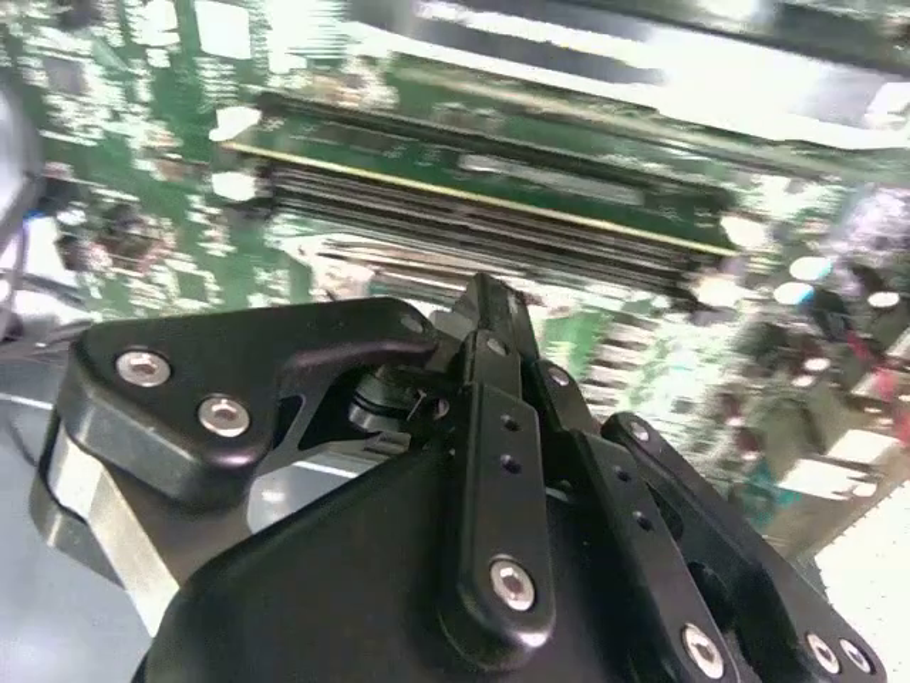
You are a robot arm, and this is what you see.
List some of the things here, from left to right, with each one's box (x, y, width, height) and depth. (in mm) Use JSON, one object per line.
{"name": "green motherboard", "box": [0, 0, 910, 528], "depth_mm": 183}
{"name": "green RAM module", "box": [223, 92, 512, 164], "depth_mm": 153}

